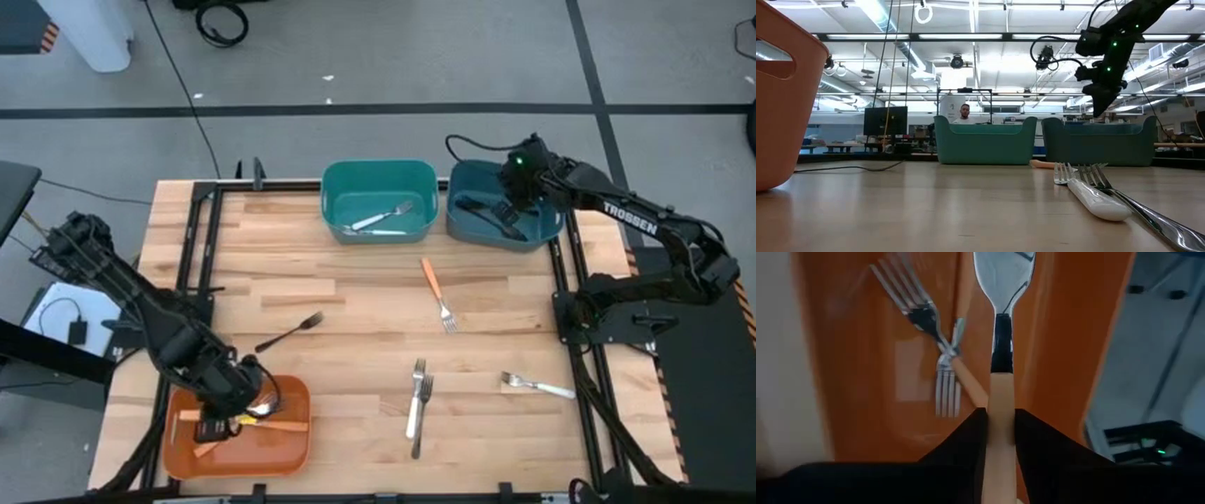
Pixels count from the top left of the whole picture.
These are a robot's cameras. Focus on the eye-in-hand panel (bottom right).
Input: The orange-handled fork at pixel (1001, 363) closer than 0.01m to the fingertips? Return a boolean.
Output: false
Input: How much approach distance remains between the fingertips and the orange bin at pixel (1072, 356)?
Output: That'd be 113mm.
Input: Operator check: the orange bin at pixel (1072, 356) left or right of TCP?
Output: I'd say right.
